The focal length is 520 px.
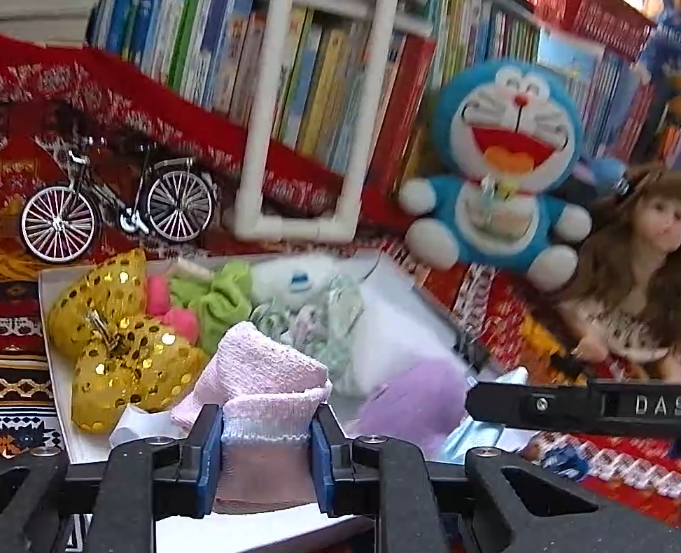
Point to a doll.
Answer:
(644,277)

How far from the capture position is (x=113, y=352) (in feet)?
0.883

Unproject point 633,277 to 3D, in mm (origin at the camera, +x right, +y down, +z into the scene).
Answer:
(333, -1, 526)

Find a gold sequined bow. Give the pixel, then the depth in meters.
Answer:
(119, 340), 0.273 meters

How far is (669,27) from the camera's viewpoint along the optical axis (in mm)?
716

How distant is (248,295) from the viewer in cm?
34.4

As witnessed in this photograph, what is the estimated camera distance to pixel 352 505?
98mm

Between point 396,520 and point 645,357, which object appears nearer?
point 396,520

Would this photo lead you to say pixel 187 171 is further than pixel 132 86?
Yes

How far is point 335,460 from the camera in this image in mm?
105

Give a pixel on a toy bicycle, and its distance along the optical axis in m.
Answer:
[119,207], 0.425 m

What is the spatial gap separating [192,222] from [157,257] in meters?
0.048

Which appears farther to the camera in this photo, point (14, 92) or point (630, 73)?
point (630, 73)

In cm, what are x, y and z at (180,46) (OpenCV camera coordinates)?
(-14.2, -21.4, 43.3)

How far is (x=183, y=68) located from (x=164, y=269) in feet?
0.687

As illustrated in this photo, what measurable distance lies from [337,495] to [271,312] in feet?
0.834

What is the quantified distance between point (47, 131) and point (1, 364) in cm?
19.5

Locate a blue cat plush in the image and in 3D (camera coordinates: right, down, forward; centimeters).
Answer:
(497, 165), at (16.9, -11.8, 53.4)

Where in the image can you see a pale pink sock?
(266, 382)

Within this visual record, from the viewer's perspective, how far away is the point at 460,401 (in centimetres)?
29.5

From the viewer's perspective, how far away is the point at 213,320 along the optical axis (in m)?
0.315

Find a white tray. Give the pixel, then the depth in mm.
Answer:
[49,333], 288 mm

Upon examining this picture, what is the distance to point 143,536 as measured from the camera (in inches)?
2.49
